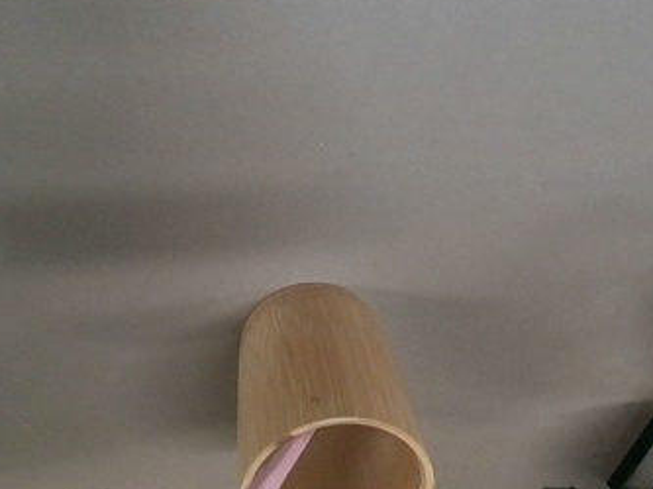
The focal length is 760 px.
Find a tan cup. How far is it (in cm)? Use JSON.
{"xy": [318, 370], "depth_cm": 33.5}
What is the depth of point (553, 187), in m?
0.422
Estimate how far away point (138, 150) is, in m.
0.376
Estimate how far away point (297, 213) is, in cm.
40.2
